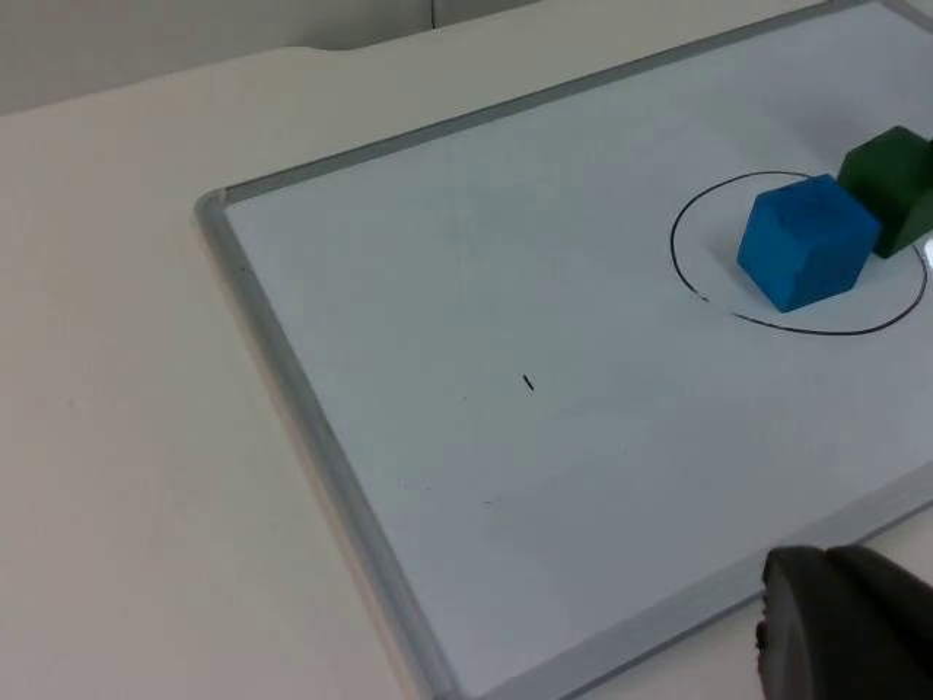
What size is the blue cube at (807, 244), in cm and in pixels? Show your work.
Real size: about 7.8 cm
Endpoints: (759, 196), (851, 288)
Size in pixels = sqrt((851 - 759)^2 + (288 - 196)^2) = 130 px
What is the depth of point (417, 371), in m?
0.493
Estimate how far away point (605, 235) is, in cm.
56.2
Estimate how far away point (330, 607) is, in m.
0.404
